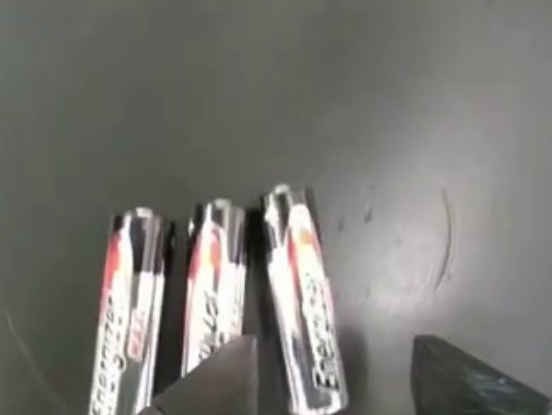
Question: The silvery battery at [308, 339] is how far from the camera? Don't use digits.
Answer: twelve centimetres

